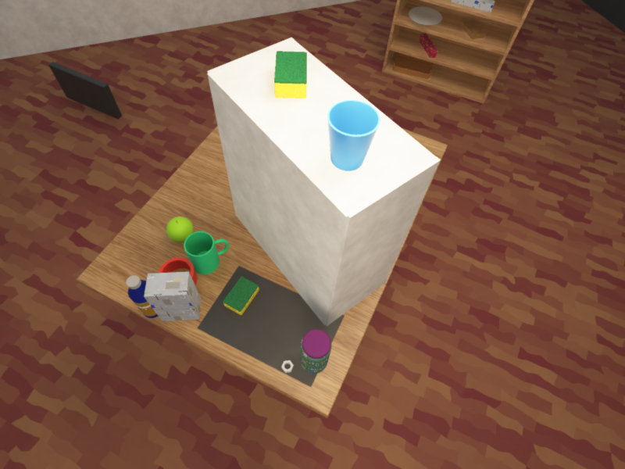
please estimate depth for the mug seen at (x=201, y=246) About 1164mm.
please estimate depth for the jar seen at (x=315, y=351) About 905mm.
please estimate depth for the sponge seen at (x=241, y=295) About 1089mm.
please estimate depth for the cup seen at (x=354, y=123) About 700mm.
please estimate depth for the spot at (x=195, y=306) About 1037mm.
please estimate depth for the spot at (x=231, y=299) About 1082mm.
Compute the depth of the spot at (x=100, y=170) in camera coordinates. About 2122mm.
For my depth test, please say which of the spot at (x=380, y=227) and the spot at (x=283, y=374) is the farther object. The spot at (x=283, y=374).
